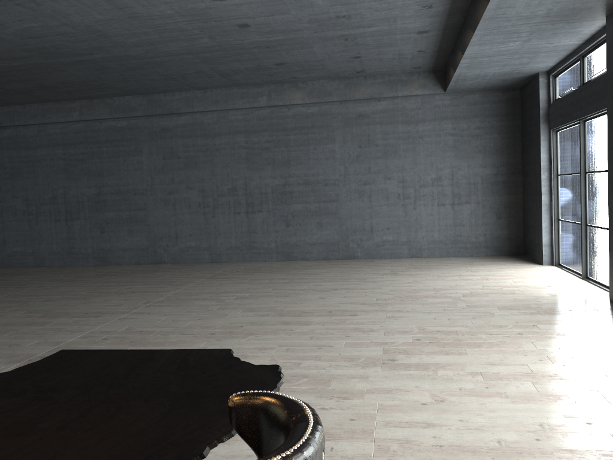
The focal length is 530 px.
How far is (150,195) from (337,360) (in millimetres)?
9750

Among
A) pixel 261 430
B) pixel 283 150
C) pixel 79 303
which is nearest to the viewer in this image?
pixel 261 430

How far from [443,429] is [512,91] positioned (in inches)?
402

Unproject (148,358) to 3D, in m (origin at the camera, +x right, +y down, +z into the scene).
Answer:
(-0.74, 0.63, 2.48)

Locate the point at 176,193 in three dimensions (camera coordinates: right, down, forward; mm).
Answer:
(-3335, -790, 13598)

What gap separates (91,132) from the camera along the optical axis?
13.9 metres

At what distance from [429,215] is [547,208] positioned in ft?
9.02

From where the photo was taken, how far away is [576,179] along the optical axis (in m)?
9.32

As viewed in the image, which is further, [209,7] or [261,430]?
[209,7]

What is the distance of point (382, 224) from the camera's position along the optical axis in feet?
41.9

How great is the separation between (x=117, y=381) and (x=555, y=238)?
10025 mm

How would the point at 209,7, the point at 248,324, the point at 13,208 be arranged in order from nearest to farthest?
1. the point at 248,324
2. the point at 209,7
3. the point at 13,208

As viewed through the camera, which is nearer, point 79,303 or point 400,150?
point 79,303

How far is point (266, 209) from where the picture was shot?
13.2m

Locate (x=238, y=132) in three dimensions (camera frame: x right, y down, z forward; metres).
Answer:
(-1.69, -2.30, 13.21)

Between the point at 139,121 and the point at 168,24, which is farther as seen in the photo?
the point at 139,121

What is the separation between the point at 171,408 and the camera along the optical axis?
1.87 metres

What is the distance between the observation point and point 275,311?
24.8 feet

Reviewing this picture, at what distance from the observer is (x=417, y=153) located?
12.5 metres

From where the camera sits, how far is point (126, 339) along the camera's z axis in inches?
253

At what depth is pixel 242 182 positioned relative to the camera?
13.3 m

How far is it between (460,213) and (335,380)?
8601mm

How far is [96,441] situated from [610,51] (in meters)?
7.65
